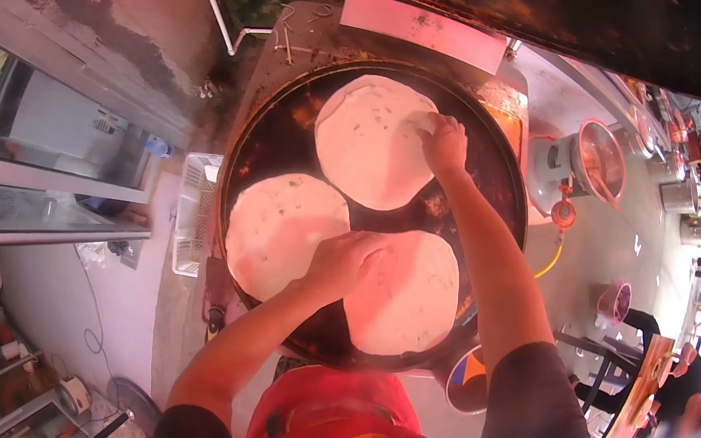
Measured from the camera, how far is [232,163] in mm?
457

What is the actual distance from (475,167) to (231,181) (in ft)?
1.507

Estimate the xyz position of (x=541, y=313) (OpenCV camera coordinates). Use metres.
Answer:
(0.214, 0.102, 0.249)

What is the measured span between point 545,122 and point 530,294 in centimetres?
83.4

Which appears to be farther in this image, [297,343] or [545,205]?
[545,205]

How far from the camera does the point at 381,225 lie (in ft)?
1.619

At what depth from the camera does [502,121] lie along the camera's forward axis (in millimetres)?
562

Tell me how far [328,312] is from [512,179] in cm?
45.1

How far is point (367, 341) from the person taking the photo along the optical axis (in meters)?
0.472

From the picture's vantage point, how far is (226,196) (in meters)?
0.457

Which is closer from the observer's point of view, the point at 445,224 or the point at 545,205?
the point at 445,224

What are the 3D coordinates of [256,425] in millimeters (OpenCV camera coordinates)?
(-183, 400, 418)

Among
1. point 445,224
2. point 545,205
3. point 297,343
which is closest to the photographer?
point 297,343

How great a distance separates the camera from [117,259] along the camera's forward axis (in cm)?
104.0

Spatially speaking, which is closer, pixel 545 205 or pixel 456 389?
pixel 456 389

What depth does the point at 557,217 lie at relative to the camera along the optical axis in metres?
0.655

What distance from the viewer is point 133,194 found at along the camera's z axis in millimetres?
1071

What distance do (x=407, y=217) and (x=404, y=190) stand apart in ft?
0.162

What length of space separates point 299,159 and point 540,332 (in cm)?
44.2

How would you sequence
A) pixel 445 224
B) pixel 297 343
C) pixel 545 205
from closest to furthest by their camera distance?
pixel 297 343 → pixel 445 224 → pixel 545 205

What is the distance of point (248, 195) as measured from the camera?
1.514 feet

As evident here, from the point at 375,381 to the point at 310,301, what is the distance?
412 millimetres

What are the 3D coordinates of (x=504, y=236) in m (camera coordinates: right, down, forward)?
(0.195, 0.020, 0.318)
